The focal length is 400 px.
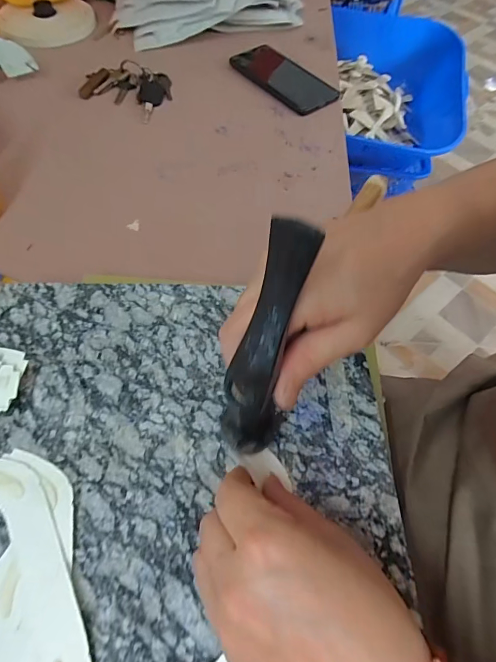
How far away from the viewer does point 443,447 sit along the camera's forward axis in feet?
1.140

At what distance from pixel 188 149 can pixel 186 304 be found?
25.4 centimetres

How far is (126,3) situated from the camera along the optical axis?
0.625m

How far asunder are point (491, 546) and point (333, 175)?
1.253ft

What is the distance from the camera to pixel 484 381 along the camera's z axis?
1.264ft

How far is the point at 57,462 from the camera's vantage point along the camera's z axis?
0.868 feet

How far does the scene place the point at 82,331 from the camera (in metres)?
0.314

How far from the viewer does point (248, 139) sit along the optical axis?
1.645 feet

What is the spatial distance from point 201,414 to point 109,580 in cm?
11.0

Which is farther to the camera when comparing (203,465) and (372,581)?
(203,465)

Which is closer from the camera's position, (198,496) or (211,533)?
(211,533)

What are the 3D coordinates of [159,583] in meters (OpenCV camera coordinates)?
(-0.052, 0.147, 0.236)

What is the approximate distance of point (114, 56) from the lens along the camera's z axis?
57.2 cm

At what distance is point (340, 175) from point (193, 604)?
432 millimetres

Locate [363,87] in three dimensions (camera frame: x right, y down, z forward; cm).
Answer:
(32.3, -68.3, 109.9)

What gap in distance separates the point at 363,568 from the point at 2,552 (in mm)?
207

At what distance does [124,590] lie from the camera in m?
0.233

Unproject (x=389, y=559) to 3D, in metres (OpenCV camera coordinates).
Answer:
(0.086, 0.139, 0.250)

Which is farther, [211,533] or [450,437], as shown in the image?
[450,437]

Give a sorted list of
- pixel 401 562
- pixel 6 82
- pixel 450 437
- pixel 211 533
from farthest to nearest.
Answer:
pixel 6 82, pixel 450 437, pixel 401 562, pixel 211 533

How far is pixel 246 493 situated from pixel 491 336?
1.195m

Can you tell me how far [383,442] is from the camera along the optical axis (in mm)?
285

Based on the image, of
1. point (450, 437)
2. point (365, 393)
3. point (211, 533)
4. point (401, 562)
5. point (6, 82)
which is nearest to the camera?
point (211, 533)
